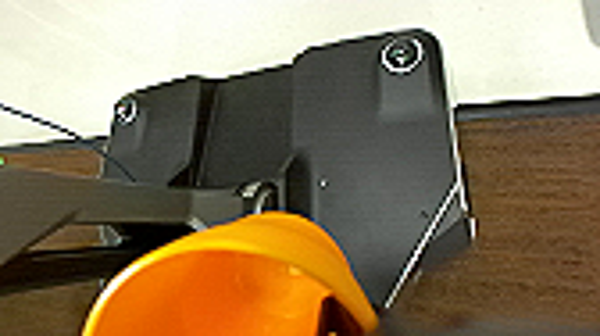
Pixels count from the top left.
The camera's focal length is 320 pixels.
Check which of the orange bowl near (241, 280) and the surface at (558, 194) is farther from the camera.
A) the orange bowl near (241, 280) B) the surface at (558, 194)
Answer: B
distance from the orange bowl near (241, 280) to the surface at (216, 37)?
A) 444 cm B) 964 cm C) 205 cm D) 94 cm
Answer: D
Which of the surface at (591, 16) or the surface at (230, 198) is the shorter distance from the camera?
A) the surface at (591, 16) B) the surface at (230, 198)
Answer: B
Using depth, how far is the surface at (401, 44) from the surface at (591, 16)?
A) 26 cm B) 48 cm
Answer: B
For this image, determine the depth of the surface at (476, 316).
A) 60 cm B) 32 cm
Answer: A
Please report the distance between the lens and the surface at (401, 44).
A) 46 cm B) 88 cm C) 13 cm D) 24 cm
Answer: A
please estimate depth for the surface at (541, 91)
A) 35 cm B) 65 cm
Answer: B
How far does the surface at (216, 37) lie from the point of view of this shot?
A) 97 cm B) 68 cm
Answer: A
